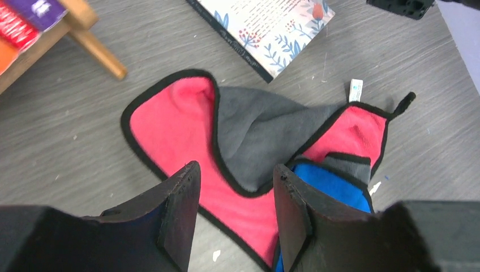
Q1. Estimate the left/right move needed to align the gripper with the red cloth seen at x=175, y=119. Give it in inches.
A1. About 2.7 in left, I think.

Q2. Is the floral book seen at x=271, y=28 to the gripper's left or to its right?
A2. right

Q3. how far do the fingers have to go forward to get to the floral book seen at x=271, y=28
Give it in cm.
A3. 21.2 cm ahead.

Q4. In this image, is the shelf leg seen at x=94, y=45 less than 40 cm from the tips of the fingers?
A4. Yes.

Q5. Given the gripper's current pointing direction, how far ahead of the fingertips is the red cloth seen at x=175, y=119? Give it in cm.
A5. About 10.9 cm along the axis.

